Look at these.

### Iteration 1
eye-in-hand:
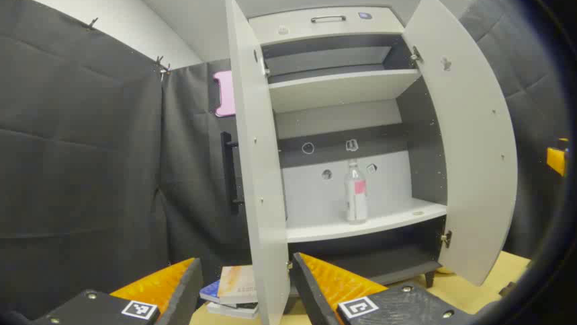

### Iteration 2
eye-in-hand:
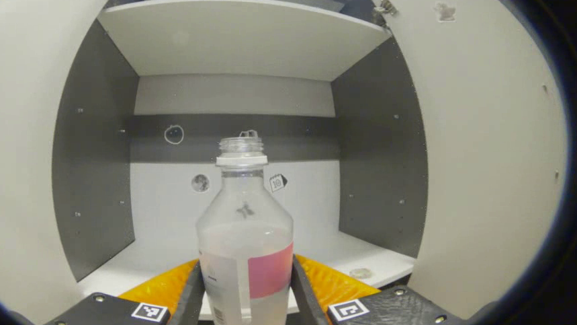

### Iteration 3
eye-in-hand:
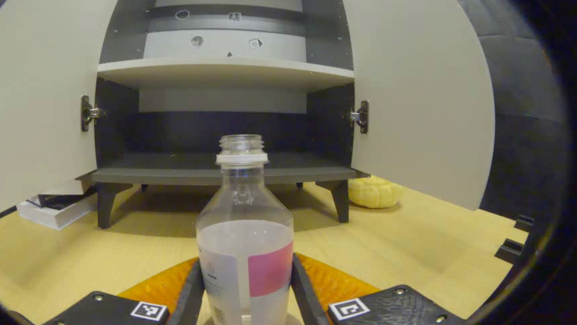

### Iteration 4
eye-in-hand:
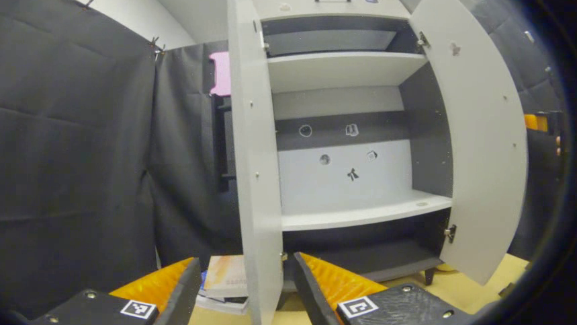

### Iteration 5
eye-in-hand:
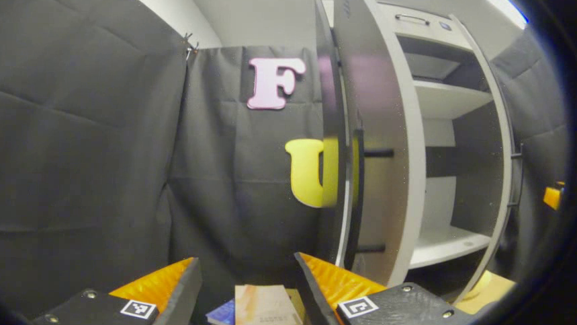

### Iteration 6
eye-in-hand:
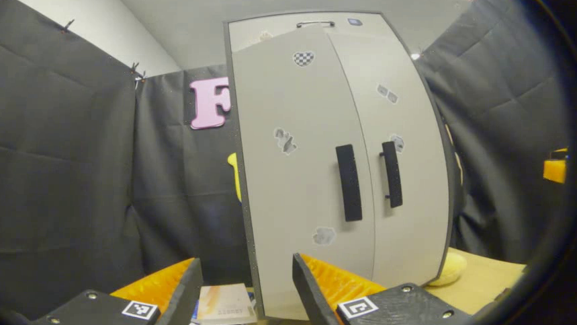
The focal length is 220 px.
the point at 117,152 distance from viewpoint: 80.8 cm
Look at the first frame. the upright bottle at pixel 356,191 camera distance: 59.8 cm
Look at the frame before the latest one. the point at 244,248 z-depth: 84.1 cm
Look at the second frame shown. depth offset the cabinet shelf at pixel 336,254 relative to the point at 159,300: 31.8 cm
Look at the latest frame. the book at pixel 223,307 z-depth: 54.4 cm
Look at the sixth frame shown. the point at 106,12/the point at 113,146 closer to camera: The point at 113,146
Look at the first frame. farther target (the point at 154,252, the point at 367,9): The point at 154,252
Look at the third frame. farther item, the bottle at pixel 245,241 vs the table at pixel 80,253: The table
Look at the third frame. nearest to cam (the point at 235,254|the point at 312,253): The point at 235,254
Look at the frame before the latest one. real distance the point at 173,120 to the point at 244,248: 73.9 cm
